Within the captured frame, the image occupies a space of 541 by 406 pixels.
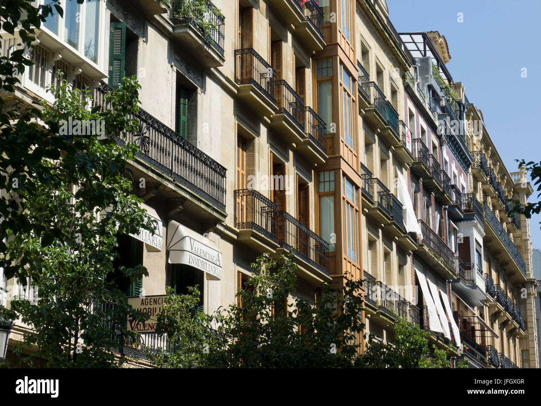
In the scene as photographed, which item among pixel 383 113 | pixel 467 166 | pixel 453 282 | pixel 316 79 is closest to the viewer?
pixel 316 79

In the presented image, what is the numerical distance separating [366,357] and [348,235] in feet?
36.5

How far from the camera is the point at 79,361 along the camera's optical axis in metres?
10.8

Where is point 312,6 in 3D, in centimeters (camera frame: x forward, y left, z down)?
(2683, -122, -577)

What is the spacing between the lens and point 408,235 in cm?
3328

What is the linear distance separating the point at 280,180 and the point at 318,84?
4566 millimetres

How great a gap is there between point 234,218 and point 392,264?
12.6m

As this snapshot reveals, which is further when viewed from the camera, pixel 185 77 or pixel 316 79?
pixel 316 79

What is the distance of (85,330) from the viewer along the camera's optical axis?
439 inches

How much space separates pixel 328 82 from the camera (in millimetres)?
27173

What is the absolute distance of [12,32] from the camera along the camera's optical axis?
956 cm

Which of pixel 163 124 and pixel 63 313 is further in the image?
pixel 163 124

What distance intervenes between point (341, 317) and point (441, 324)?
69.5ft

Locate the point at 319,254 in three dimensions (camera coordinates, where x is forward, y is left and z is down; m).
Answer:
(24.69, -1.31, 1.40)

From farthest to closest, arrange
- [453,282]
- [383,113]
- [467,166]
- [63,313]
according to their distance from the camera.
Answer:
1. [467,166]
2. [453,282]
3. [383,113]
4. [63,313]

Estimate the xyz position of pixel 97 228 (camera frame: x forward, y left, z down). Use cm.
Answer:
(1166, 221, 32)

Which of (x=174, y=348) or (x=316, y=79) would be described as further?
(x=316, y=79)

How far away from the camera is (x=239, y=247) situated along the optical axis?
21.1 m

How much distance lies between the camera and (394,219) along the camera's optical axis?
31955mm

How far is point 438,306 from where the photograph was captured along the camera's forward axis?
35.9 m

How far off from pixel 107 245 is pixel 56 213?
0.75 m

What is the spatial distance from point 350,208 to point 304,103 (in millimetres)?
3618

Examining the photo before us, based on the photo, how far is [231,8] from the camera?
22.2 m
